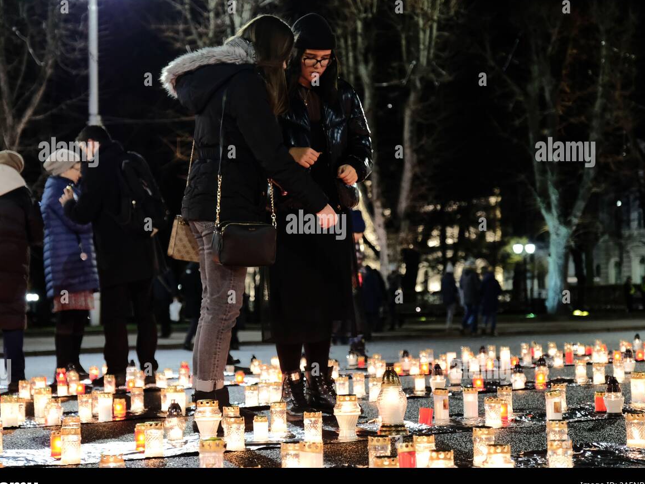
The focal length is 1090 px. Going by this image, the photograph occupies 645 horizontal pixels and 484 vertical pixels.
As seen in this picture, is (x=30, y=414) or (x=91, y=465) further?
(x=30, y=414)

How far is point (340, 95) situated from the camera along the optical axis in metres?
7.00

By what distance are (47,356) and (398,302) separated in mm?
11599

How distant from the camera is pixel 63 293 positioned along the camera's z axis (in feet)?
32.0

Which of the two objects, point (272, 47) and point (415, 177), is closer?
point (272, 47)

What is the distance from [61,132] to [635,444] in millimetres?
30159

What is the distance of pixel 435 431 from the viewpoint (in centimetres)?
601

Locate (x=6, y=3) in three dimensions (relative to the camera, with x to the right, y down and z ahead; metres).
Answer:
(-7.75, -5.84, 26.80)

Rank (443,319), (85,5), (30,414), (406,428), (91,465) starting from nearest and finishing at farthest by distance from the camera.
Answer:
(91,465) < (406,428) < (30,414) < (85,5) < (443,319)

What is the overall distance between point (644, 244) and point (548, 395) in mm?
56396

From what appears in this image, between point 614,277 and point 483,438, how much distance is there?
6929 centimetres

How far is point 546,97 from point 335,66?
2971cm

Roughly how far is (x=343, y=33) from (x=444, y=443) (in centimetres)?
2760

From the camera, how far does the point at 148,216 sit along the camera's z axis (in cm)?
950

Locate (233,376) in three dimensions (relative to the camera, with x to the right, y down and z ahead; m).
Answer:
(-0.88, 1.34, 10.87)

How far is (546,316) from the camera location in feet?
116

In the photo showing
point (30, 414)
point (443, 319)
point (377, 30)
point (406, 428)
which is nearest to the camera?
point (406, 428)

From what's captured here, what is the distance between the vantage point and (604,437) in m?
5.73

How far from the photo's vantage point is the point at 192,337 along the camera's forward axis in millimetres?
16649

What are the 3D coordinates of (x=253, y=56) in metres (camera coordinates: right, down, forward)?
(-0.39, -1.05, 6.17)

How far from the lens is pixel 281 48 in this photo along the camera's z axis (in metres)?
6.19

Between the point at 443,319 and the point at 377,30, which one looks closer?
the point at 377,30

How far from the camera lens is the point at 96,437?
243 inches
